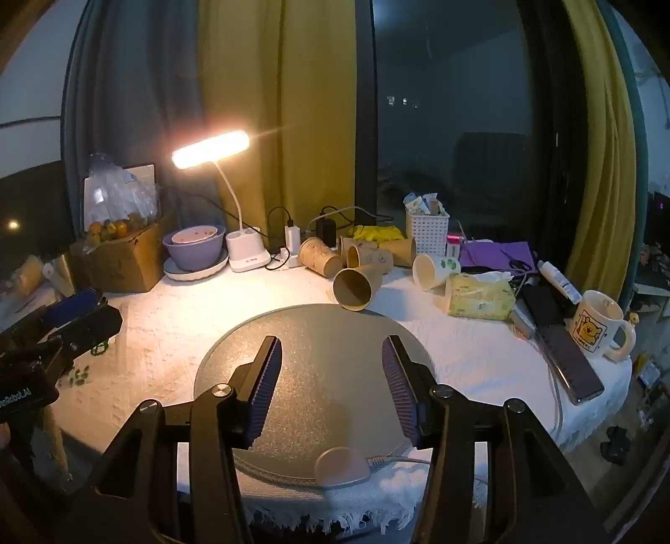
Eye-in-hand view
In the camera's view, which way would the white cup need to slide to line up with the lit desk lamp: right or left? left
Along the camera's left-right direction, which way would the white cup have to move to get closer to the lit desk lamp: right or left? left
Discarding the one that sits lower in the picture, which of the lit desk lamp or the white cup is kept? the lit desk lamp
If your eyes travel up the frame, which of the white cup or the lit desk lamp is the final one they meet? the lit desk lamp
